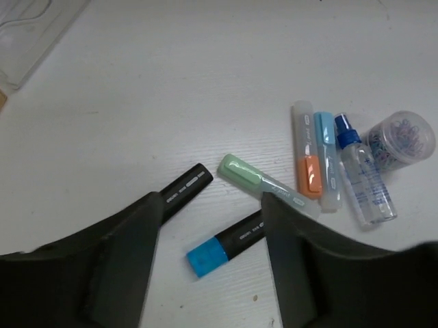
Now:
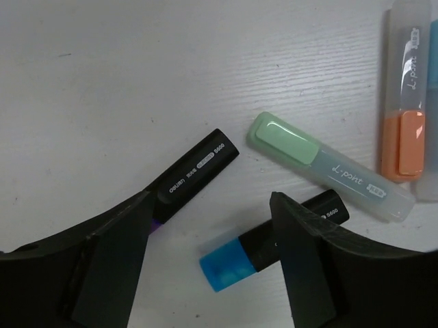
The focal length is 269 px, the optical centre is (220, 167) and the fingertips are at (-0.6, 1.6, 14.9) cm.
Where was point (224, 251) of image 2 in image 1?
[205, 247]
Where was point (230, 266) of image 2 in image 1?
[210, 257]
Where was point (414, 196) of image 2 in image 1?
[320, 206]
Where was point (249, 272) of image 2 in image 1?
[223, 261]
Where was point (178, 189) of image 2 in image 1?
[173, 200]
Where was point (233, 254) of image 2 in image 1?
[212, 248]
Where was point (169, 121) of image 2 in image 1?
[165, 158]
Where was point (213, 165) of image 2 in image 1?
[196, 186]
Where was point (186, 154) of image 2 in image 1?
[179, 177]
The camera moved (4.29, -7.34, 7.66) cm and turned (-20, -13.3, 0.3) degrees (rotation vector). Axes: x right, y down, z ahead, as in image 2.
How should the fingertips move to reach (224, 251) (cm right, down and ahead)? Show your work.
Same point in image 1: (205, 247)
Lens distortion: small
Without the rotation = (205, 247) rotated by (20, 13.3, -0.3) degrees = (268, 151)
Disparity in y = 151 − 251 = -100 px
Pixels from centre = 151 − 167 = -16 px
Depth = (focal length × move down − pixels from centre × move ahead) ÷ disparity = (269 × (-7.34) − (-16) × 7.66) ÷ (-100) = (-1974.46 − (-122.56)) ÷ (-100) = -1851.9 ÷ (-100) = 18.5 cm
Right of the camera = (x − centre x) × depth ÷ focal length = (224 − 220) × 18.5 ÷ 269 = 0.3 cm
Down from the camera = (y − centre y) × depth ÷ focal length = (251 − 167) × 18.5 ÷ 269 = 5.8 cm
Offset = (right, down, depth) − fingertips = (0.3, 5.8, 18.5) − (-0.6, 1.6, 14.9) = (0.9, 4.2, 3.6) cm
Between the fingers? no
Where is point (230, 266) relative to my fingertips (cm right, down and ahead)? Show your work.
Same point in image 1: (210, 257)
Lens distortion: small
Without the rotation = (210, 257) rotated by (20, 13.3, -0.3) degrees = (273, 160)
Disparity in y = 160 − 266 = -106 px
Pixels from centre = 160 − 167 = -7 px
Depth = (focal length × move down − pixels from centre × move ahead) ÷ disparity = (269 × (-7.34) − (-7) × 7.66) ÷ (-106) = (-1974.46 − (-53.62)) ÷ (-106) = -1920.84 ÷ (-106) = 18.1 cm
Right of the camera = (x − centre x) × depth ÷ focal length = (230 − 220) × 18.1 ÷ 269 = 0.7 cm
Down from the camera = (y − centre y) × depth ÷ focal length = (266 − 167) × 18.1 ÷ 269 = 6.7 cm
Offset = (right, down, depth) − fingertips = (0.7, 6.7, 18.1) − (-0.6, 1.6, 14.9) = (1.3, 5.1, 3.2) cm
Between the fingers? no
